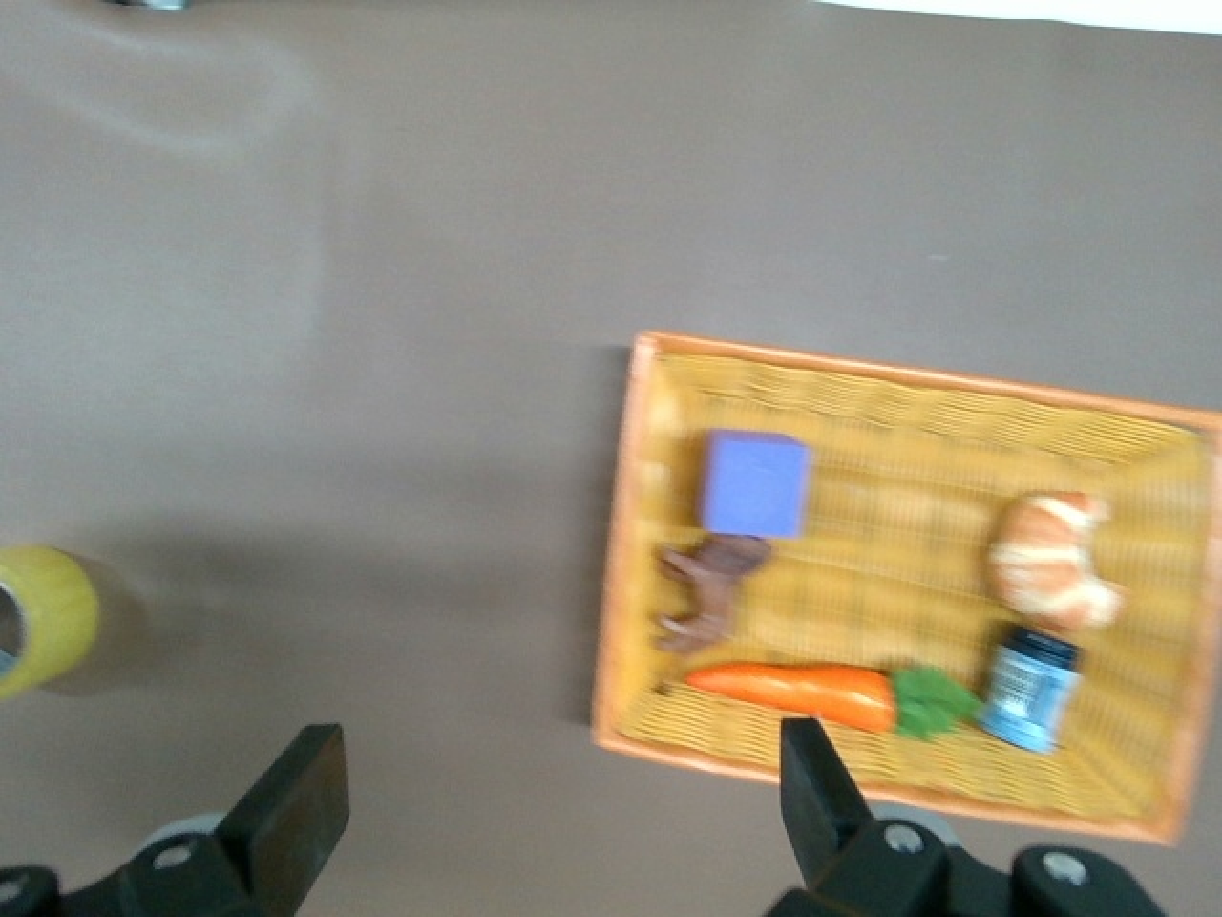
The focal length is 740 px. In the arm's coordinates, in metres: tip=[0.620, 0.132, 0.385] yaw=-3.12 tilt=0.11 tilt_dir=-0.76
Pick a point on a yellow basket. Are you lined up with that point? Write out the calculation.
Yellow basket: at (923, 449)
Where the gripper would land: (633, 533)
Gap right in the image ≈ 0.208 m
Gap up in the image ≈ 0.051 m
Image right, in the arm's axes = (cos(yaw), sin(yaw)) = (cos(-3.12), sin(-3.12)) = (-1.000, -0.022)
Image up, in the arm's axes = (-sin(yaw), cos(yaw)) = (0.022, -1.000)
Move = gap right * image right + gap up * image up = 0.208 * (-1.000, -0.022) + 0.051 * (0.022, -1.000) = (-0.207, -0.056) m
New position = tip + move = (0.620, 0.132) + (-0.207, -0.056) = (0.413, 0.076) m
Distance to move = sqrt((-0.207)^2 + (-0.056)^2) = 0.214 m
Lined up (within 0.02 m)? 0.214 >= 0.02, so no
